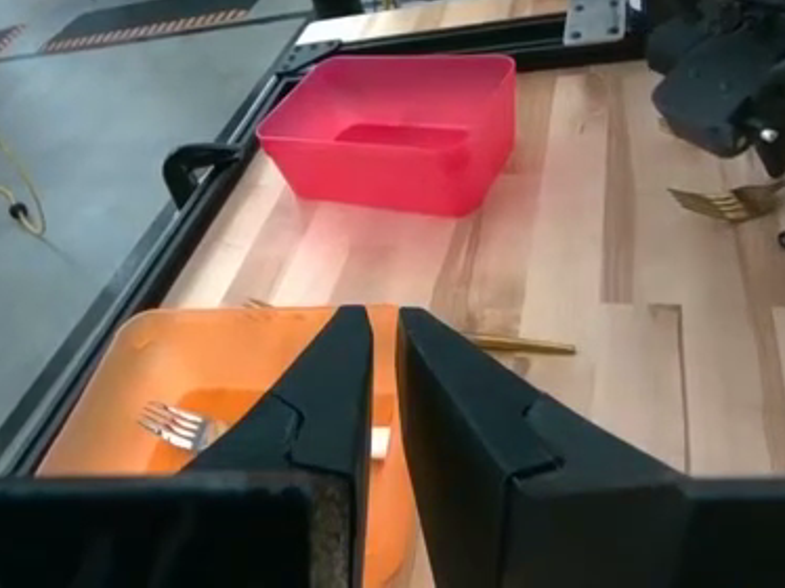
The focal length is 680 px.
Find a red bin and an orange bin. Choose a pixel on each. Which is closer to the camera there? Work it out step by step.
Red bin: pixel (353, 156), depth: about 50.3 cm
Orange bin: pixel (200, 360), depth: about 43.3 cm
Comparison: 43.3 < 50.3
Closer to the camera: orange bin
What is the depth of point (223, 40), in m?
3.312
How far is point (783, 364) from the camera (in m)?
0.339
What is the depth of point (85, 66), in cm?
365.2
